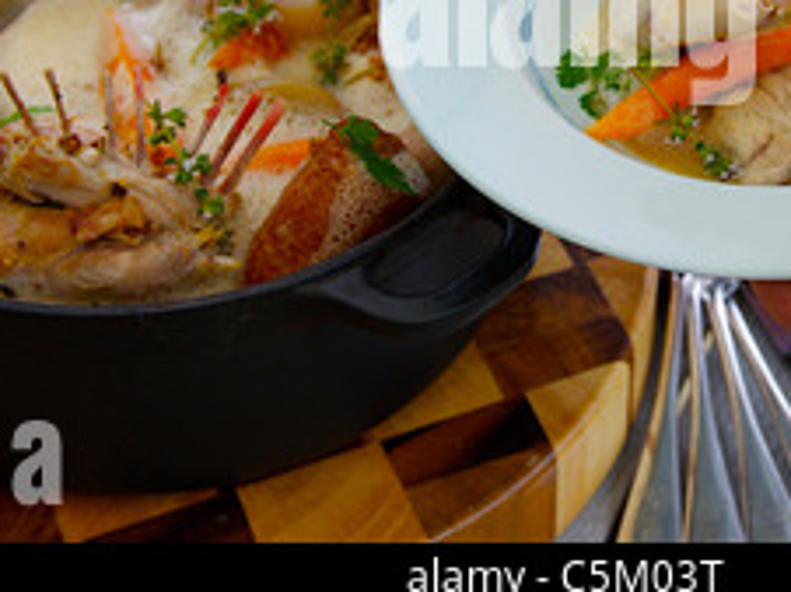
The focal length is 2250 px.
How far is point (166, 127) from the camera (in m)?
0.79
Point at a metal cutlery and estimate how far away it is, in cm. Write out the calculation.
Location: (659, 446)
Edge pixels: (649, 541), (680, 292)
Span in the image = sqrt((680 - 649)**2 + (541 - 292)**2) = 251 px
True span ~ 9.2 cm
Depth = focal length * true span / span in the image = 2250 * 9.2 / 251 = 82.5 cm
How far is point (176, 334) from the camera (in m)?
0.70
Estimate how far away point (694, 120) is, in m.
0.73
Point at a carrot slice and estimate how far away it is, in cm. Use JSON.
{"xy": [719, 71], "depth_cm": 73.8}
